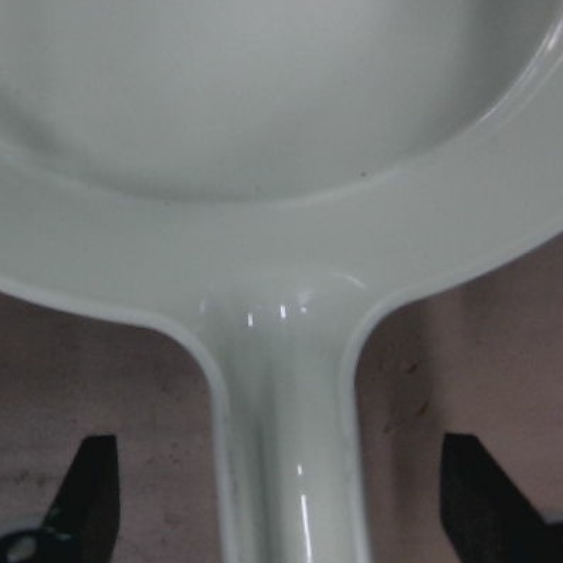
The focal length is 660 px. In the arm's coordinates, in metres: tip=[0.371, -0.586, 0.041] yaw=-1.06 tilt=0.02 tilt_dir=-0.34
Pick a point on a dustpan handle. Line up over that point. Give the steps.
Dustpan handle: pixel (291, 451)
Going straight down, the gripper lands at: (278, 461)
Gap right in the picture ≈ -0.001 m
Gap up in the picture ≈ 0.017 m
Picture right, in the arm's axes = (cos(yaw), sin(yaw)) = (cos(-1.06), sin(-1.06)) = (0.489, -0.872)
Picture up, in the arm's axes = (-sin(yaw), cos(yaw)) = (0.872, 0.489)
Move = gap right × picture right + gap up × picture up = -0.001 × (0.489, -0.872) + 0.017 × (0.872, 0.489) = (0.014, 0.009) m
Goal = tip + move = (0.371, -0.586) + (0.014, 0.009) = (0.385, -0.577) m
Distance to move = √(0.014² + 0.009²) = 0.017 m
Lined up before moving (within 0.02 m)? 0.017 < 0.02, so yes
